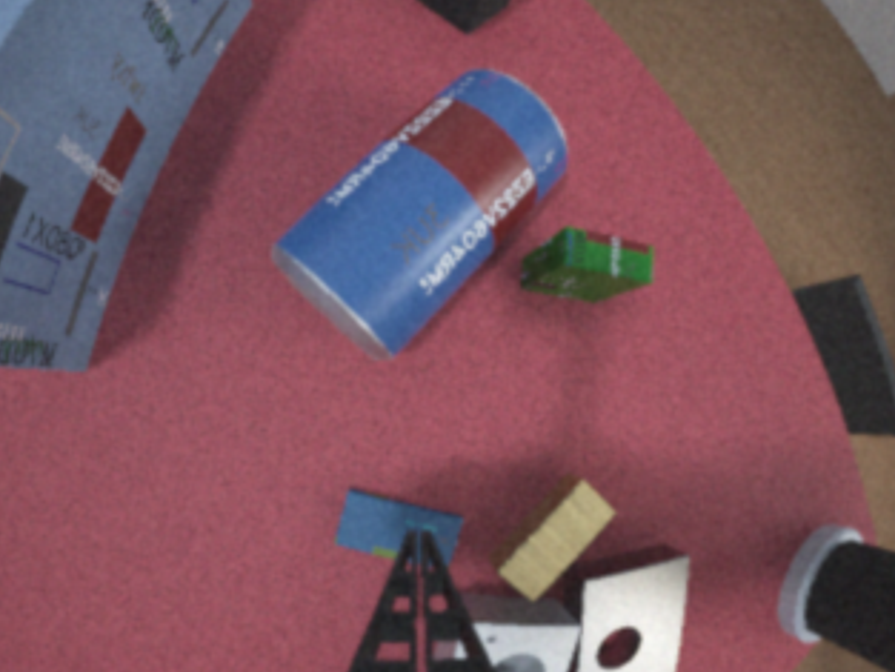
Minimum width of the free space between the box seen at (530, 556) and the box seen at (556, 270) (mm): 87 millimetres
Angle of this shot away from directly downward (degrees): 11 deg
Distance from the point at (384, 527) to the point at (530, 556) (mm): 69 millimetres
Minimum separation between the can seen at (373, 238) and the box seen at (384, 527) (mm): 62 millimetres
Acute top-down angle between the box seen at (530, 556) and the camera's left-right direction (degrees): 45 deg
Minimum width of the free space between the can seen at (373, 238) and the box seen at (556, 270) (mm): 14 millimetres
